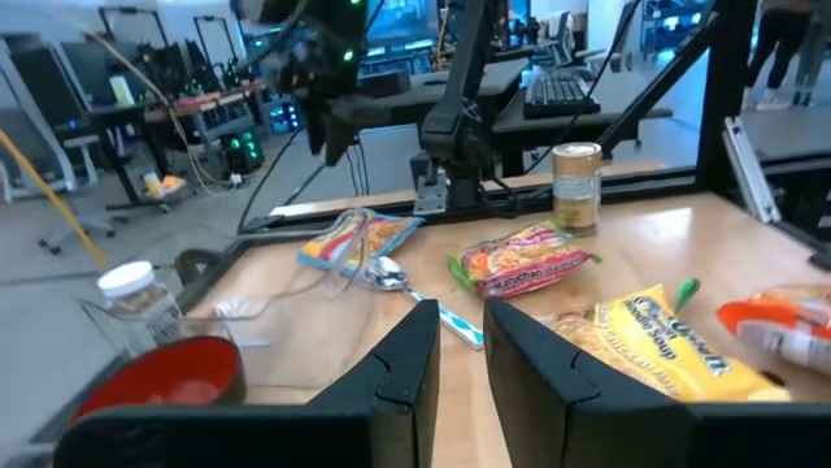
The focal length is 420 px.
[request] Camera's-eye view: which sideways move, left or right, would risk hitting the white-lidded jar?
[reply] Left
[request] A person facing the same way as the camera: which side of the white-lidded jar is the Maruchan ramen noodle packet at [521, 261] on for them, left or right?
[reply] Right
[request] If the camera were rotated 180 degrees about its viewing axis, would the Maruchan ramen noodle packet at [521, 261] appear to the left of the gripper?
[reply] Yes
